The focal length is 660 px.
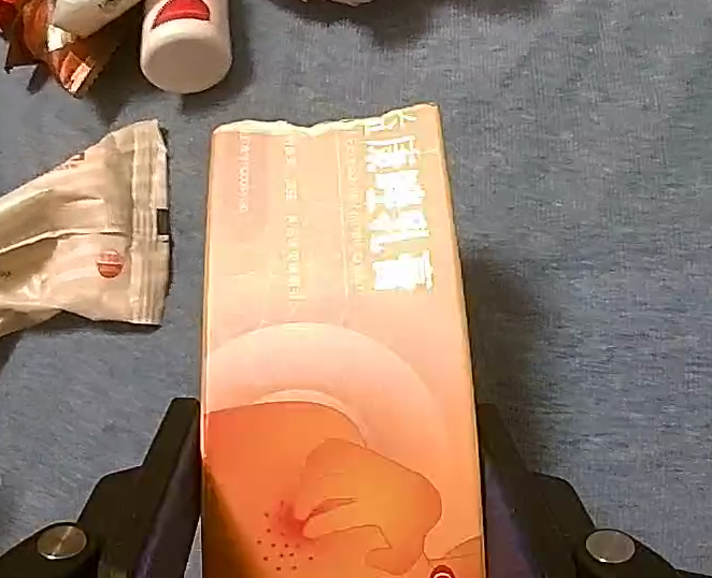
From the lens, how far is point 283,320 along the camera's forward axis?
0.106m

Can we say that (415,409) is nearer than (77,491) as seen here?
Yes

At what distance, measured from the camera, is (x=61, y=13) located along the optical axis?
0.635 ft

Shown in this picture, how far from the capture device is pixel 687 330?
143mm

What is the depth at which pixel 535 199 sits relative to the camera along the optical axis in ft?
0.539

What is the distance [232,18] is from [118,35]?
0.138 feet

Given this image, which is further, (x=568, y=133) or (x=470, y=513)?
(x=568, y=133)

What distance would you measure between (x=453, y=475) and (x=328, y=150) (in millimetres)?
60

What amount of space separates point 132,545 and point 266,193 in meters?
0.064

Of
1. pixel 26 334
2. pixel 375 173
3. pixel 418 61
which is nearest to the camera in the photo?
pixel 375 173

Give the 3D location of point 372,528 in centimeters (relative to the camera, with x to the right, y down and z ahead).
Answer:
(0.3, 3.6, 9.4)

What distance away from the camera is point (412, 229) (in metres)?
0.108

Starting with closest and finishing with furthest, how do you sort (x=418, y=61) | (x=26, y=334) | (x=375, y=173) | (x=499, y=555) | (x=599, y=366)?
(x=499, y=555)
(x=375, y=173)
(x=599, y=366)
(x=418, y=61)
(x=26, y=334)

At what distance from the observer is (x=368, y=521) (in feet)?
0.308

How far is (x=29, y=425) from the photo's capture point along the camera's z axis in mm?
205

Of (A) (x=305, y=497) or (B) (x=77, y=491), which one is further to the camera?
(B) (x=77, y=491)

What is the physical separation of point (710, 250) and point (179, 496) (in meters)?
0.131

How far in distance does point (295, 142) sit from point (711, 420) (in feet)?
0.368

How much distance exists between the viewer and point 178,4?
0.625 ft

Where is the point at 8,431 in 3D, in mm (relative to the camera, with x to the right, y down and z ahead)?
(-122, 52, 208)

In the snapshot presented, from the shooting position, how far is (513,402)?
154 millimetres

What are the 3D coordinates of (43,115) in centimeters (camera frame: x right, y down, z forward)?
(-12.8, -7.0, 24.2)
